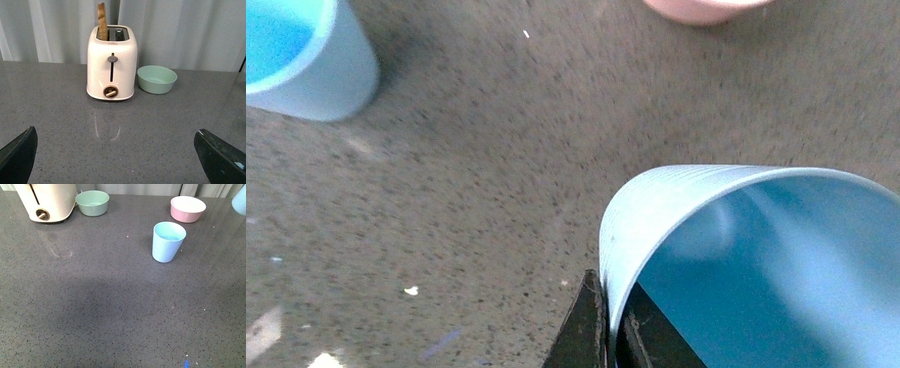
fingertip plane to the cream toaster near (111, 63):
371 mm
